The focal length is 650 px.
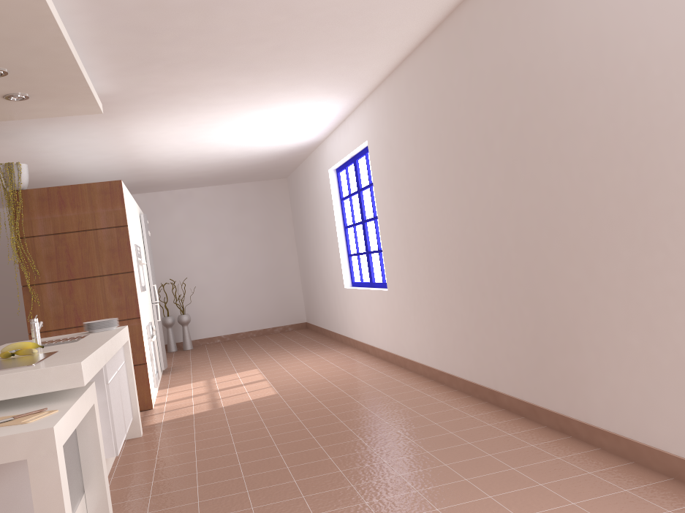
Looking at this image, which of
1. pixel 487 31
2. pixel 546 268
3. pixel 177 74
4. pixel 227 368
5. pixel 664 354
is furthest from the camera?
pixel 227 368

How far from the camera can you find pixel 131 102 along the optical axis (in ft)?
16.6

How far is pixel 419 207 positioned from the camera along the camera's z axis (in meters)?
5.03

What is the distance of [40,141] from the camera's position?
5.90 meters

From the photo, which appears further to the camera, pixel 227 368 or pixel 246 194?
pixel 246 194

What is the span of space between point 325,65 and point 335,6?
1102mm

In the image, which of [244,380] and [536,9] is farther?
[244,380]

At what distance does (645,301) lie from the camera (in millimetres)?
2682

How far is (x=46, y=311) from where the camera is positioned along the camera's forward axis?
17.8 ft

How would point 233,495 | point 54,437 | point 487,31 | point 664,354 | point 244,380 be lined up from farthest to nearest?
point 244,380 > point 487,31 > point 233,495 > point 664,354 > point 54,437

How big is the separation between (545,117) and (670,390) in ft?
4.62

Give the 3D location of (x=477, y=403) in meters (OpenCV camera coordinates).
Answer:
(0.89, 0.97, 4.29)

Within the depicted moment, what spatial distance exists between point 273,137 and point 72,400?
16.2 ft

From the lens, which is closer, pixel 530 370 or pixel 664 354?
pixel 664 354

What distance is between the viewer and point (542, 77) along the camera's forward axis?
319 cm

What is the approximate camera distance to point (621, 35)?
2.61 meters

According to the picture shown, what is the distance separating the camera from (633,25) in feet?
8.35

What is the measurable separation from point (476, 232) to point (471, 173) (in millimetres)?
371

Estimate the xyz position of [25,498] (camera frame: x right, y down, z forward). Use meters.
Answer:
(-1.26, 0.96, 2.58)

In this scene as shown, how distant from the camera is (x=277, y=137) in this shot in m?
7.23

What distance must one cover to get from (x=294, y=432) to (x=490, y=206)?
1.90 m

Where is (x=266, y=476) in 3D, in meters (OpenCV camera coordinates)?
(-0.40, 1.15, 3.38)

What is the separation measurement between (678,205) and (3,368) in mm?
2814
